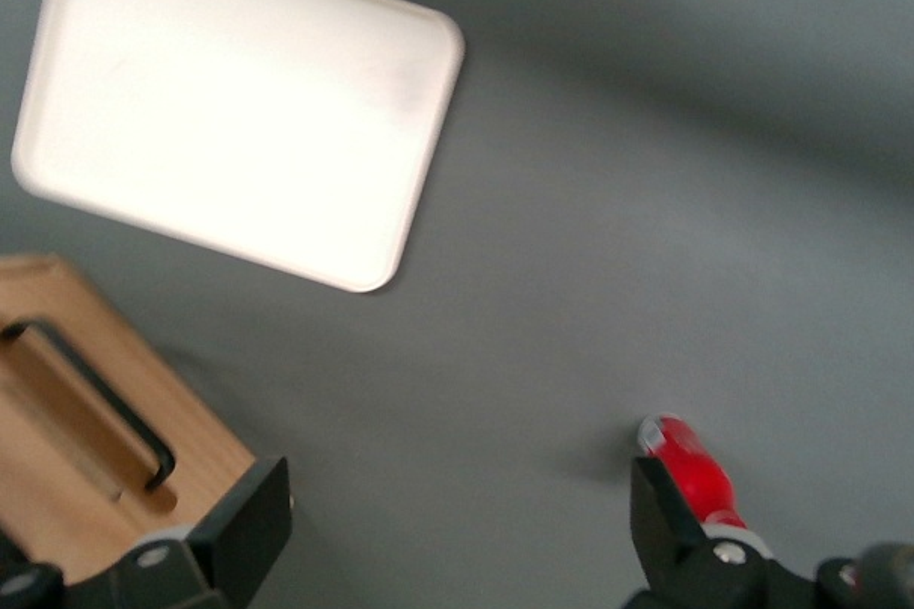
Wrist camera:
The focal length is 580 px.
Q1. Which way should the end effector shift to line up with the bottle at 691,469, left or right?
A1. Right

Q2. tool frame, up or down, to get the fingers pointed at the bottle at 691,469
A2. Down

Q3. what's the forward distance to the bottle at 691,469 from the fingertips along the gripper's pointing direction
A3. 0.288 m

